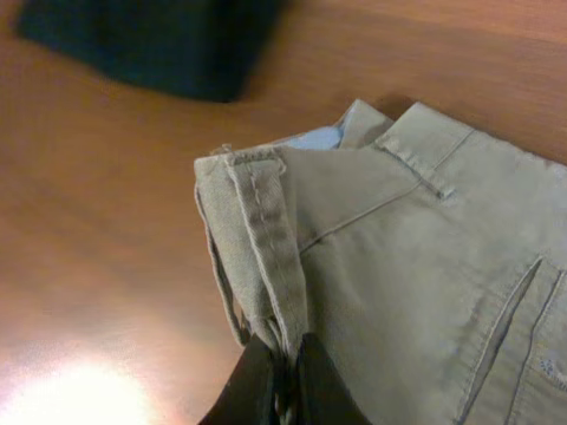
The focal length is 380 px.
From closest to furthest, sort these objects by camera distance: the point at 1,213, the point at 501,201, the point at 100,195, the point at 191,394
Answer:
the point at 501,201 < the point at 191,394 < the point at 100,195 < the point at 1,213

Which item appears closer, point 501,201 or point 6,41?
point 501,201

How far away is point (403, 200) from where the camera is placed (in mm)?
251

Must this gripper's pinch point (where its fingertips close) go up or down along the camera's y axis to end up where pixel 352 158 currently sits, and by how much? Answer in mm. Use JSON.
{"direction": "up", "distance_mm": 72}

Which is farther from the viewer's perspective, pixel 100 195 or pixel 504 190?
pixel 100 195

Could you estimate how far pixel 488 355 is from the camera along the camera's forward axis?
21.3cm

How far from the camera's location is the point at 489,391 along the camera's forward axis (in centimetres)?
20.9

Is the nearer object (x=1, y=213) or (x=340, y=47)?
(x=340, y=47)

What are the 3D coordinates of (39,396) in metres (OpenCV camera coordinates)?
(-0.192, 0.145, 0.300)

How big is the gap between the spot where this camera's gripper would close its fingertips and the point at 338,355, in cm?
15.6

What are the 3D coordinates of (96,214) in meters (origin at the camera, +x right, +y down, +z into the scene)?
(-0.162, 0.001, 0.331)

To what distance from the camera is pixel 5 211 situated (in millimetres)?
367

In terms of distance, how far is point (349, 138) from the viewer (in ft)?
0.895

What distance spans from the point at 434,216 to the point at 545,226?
0.061 m

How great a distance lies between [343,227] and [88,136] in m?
0.259

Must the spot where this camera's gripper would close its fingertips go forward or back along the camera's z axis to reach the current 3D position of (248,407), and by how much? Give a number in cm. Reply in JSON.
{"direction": "back", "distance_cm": 3.6}

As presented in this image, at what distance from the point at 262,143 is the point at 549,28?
21.2 centimetres

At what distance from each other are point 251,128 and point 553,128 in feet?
0.680

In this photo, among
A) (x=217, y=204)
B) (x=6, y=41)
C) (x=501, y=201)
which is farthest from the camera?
(x=6, y=41)

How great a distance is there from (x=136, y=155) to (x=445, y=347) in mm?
281

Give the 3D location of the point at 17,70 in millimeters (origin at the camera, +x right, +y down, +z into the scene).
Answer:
(-294, -157, 419)

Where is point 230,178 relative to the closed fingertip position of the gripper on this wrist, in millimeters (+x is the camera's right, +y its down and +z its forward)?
(-14, -43, 3)

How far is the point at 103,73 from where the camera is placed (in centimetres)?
37.1

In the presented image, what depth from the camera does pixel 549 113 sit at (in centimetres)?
24.0

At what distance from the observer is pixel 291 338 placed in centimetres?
9.1

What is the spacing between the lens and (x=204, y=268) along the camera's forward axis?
11.24 inches

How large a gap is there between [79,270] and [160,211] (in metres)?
0.087
